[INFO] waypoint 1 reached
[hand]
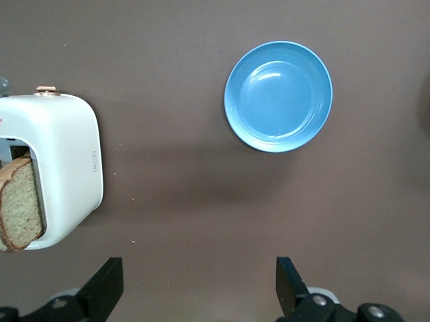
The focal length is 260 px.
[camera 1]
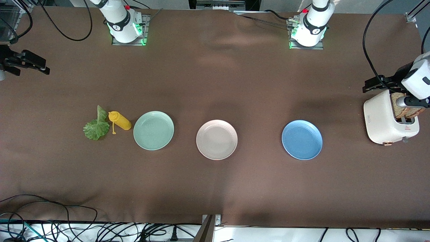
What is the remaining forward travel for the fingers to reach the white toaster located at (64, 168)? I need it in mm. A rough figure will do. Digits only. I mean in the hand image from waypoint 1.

215

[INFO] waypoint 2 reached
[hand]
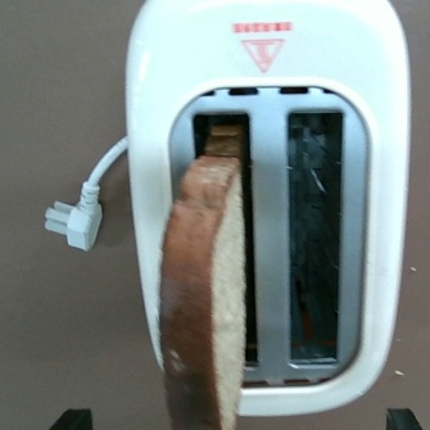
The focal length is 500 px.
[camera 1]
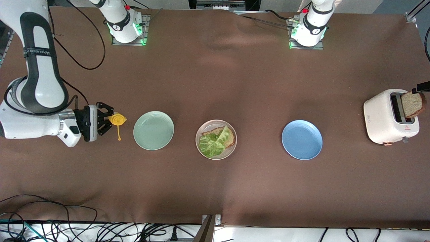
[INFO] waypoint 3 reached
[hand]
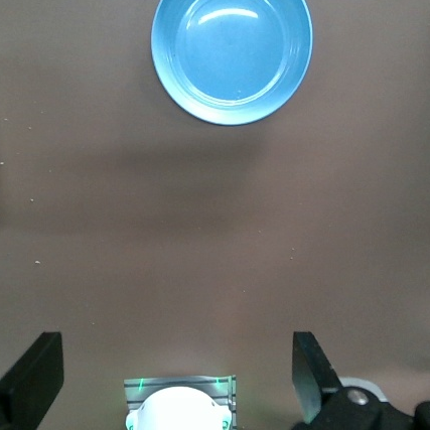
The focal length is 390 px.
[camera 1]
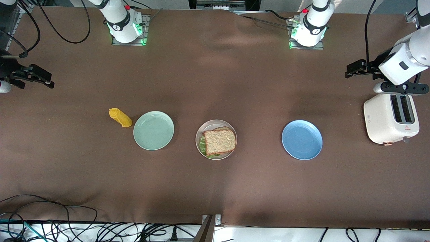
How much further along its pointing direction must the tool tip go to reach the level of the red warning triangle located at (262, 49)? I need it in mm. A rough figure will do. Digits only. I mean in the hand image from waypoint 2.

52

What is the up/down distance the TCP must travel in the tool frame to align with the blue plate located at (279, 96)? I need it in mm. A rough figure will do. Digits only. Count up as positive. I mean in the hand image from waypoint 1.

161

